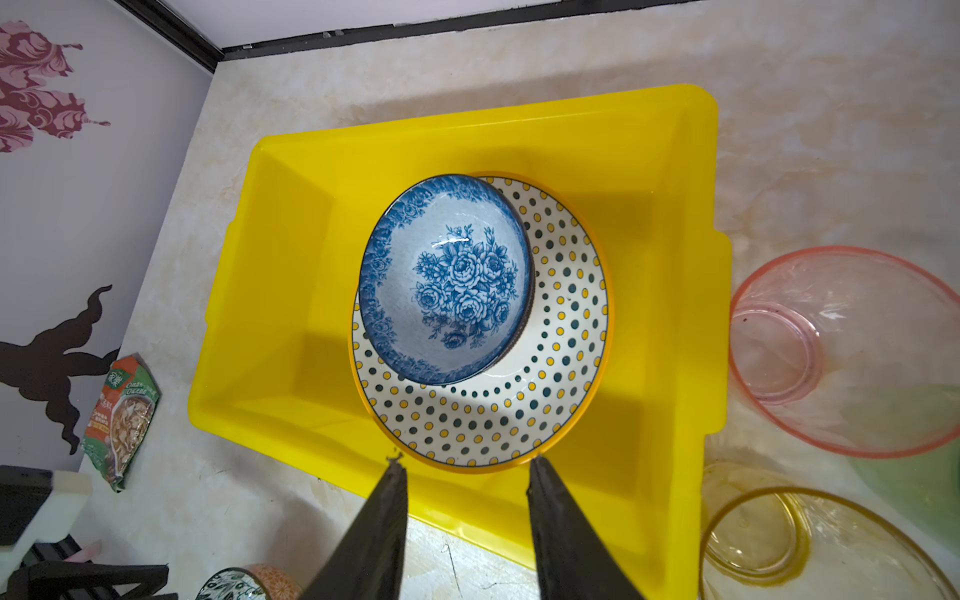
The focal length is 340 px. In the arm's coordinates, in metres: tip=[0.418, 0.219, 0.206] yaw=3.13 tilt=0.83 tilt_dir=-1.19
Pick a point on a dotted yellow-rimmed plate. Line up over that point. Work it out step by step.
Dotted yellow-rimmed plate: pixel (519, 415)
Going straight down, the gripper lands at: (542, 427)
Gap right in the picture ≈ -0.019 m
Gap up in the picture ≈ 0.005 m
Picture right, in the arm's axes = (cos(yaw), sin(yaw)) = (cos(3.13), sin(3.13)) = (-1.000, 0.012)
Picture up, in the arm's axes = (-sin(yaw), cos(yaw)) = (-0.012, -1.000)
Move = gap right × picture right + gap up × picture up = -0.019 × (-1.000, 0.012) + 0.005 × (-0.012, -1.000) = (0.019, -0.005) m
Target = tip + move = (0.418, 0.219) + (0.019, -0.005) = (0.437, 0.214) m
Distance to move = √(0.019² + (-0.005)²) = 0.01965 m
Already lined up (within 0.02 m)? 0.01965 < 0.02, so yes
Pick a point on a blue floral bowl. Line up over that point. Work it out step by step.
Blue floral bowl: pixel (446, 280)
Going straight down, the gripper lands at: (542, 427)
Gap right in the picture ≈ -0.062 m
Gap up in the picture ≈ 0.094 m
Picture right, in the arm's axes = (cos(yaw), sin(yaw)) = (cos(3.13), sin(3.13)) = (-1.000, 0.012)
Picture up, in the arm's axes = (-sin(yaw), cos(yaw)) = (-0.012, -1.000)
Move = gap right × picture right + gap up × picture up = -0.062 × (-1.000, 0.012) + 0.094 × (-0.012, -1.000) = (0.061, -0.095) m
Target = tip + move = (0.418, 0.219) + (0.061, -0.095) = (0.479, 0.124) m
Distance to move = √(0.061² + (-0.095)²) = 0.113 m
Already lined up (within 0.02 m)? 0.113 ≥ 0.02, so no
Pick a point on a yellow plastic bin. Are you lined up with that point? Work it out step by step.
Yellow plastic bin: pixel (290, 290)
Going straight down, the gripper lands at: (542, 427)
Gap right in the picture ≈ -0.256 m
Gap up in the picture ≈ 0.115 m
Picture right, in the arm's axes = (cos(yaw), sin(yaw)) = (cos(3.13), sin(3.13)) = (-1.000, 0.012)
Picture up, in the arm's axes = (-sin(yaw), cos(yaw)) = (-0.012, -1.000)
Move = gap right × picture right + gap up × picture up = -0.256 × (-1.000, 0.012) + 0.115 × (-0.012, -1.000) = (0.255, -0.118) m
Target = tip + move = (0.418, 0.219) + (0.255, -0.118) = (0.673, 0.101) m
Distance to move = √(0.255² + (-0.118)²) = 0.281 m
Lined up (within 0.02 m)? 0.281 ≥ 0.02, so no
